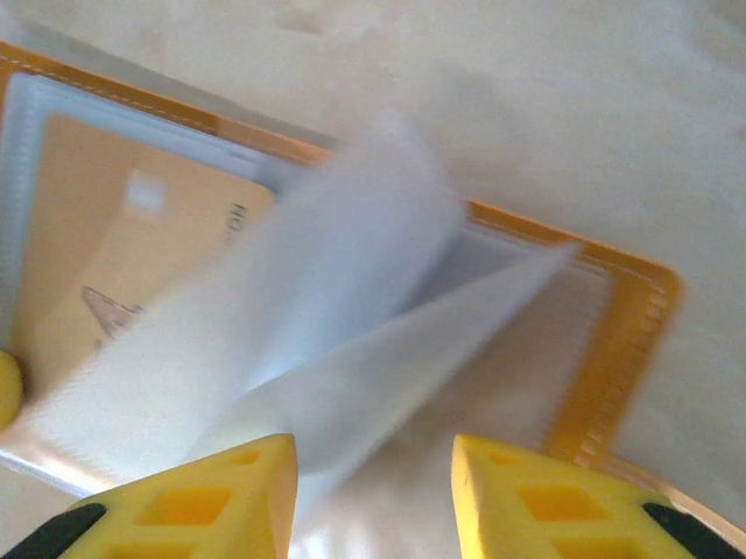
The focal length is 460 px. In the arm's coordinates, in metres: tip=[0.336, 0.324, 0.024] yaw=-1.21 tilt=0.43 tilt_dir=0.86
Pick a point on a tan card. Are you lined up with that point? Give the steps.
Tan card: pixel (128, 212)
Where the gripper would land: (383, 443)
Error right in the image ≈ -0.065 m
Error up in the image ≈ 0.052 m
Image right, in the arm's axes = (cos(yaw), sin(yaw)) = (cos(-1.21), sin(-1.21)) = (0.353, -0.936)
Image up, in the arm's axes = (-sin(yaw), cos(yaw)) = (0.936, 0.353)
Move = error right × image right + error up × image up = -0.065 × (0.353, -0.936) + 0.052 × (0.936, 0.353) = (0.026, 0.079) m
New position = tip + move = (0.336, 0.324) + (0.026, 0.079) = (0.362, 0.403) m
Distance to move = √(0.026² + 0.079²) = 0.083 m
Lined up (within 0.02 m)? 0.083 ≥ 0.02, so no
